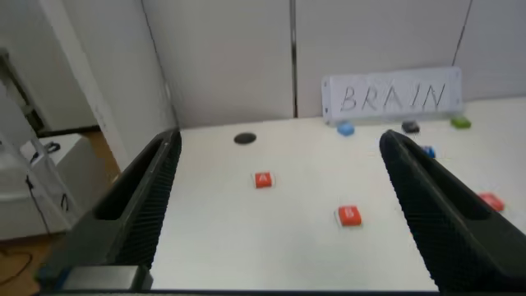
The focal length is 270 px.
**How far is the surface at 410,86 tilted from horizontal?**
59 deg

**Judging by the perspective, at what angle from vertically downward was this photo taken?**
56 deg

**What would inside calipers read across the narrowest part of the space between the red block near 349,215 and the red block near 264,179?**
0.136 m

